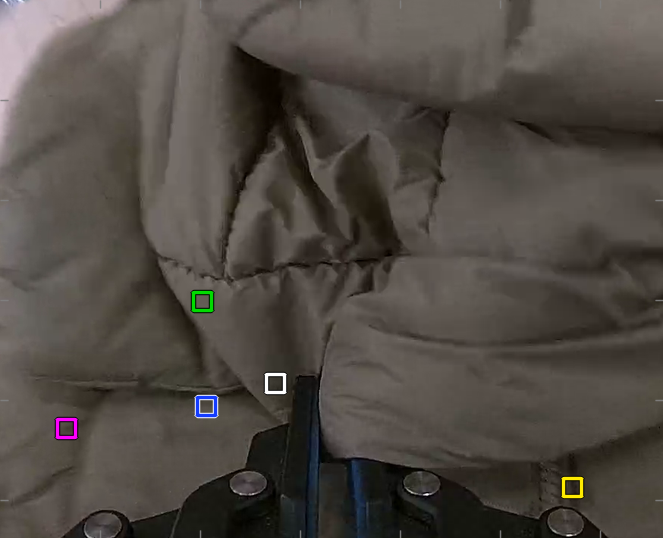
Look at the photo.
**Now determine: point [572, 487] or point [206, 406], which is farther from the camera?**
point [206, 406]

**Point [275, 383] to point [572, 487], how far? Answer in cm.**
9.7 centimetres

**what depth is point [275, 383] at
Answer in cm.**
13.5 centimetres

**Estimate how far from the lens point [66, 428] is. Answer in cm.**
14.9 centimetres

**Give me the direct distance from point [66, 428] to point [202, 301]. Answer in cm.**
8.1 centimetres

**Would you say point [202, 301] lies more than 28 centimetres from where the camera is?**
no

